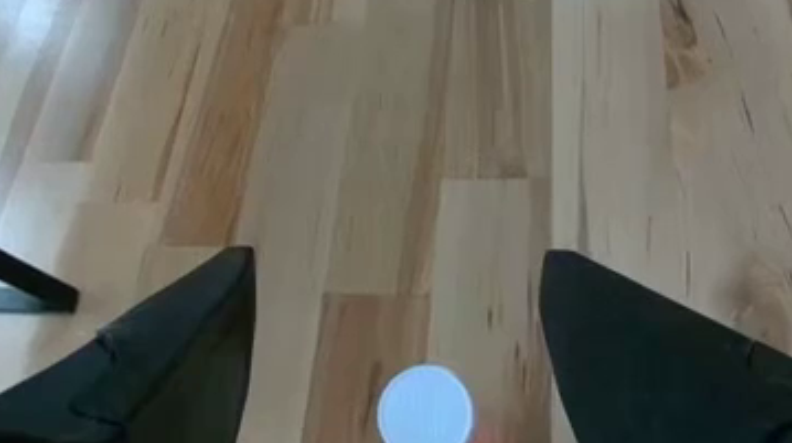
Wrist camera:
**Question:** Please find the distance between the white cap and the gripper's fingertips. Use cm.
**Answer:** 9.7 centimetres.

